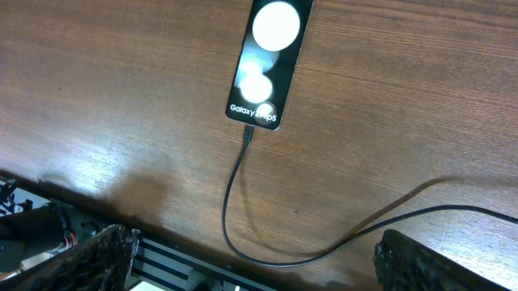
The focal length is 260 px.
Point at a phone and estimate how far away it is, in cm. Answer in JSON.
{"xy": [279, 17], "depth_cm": 30.1}
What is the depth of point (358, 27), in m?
0.284
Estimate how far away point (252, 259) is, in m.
0.322
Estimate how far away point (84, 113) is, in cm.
39.5
